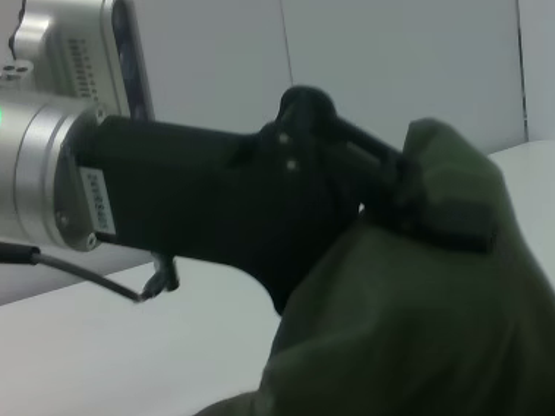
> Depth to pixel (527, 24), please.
Its depth is about 123.0 centimeters.
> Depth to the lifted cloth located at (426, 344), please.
Its depth is about 33.2 centimeters.
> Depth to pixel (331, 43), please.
Its depth is about 105.5 centimeters.
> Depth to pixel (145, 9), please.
Its depth is about 90.6 centimeters.
